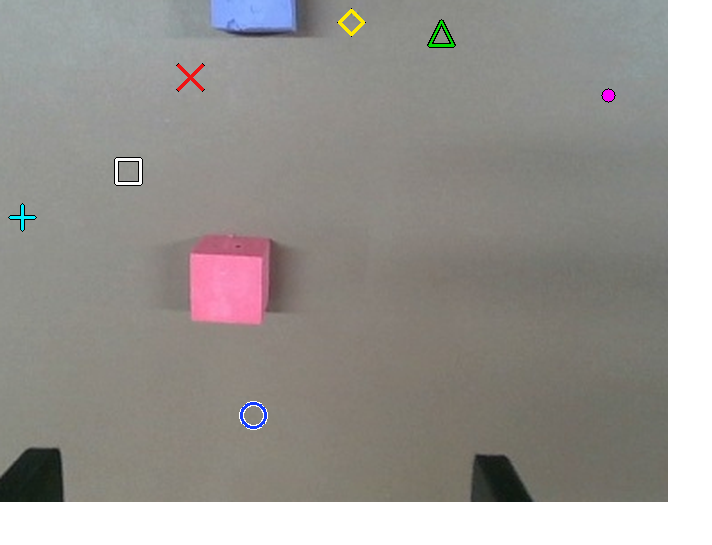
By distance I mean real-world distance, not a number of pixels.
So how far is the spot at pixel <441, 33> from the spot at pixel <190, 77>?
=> 21.5 cm.
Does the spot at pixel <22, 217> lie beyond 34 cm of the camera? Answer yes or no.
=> Yes.
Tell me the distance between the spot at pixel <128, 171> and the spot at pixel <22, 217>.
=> 10.9 cm.
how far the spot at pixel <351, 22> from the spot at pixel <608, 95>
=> 22.5 cm.
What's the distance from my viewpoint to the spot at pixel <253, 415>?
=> 66.7 cm.
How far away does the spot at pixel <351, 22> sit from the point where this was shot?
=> 57.4 cm.
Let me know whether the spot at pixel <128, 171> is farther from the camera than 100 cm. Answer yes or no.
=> No.
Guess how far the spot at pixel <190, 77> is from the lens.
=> 58.5 cm.
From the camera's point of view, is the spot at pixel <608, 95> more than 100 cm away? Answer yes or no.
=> No.
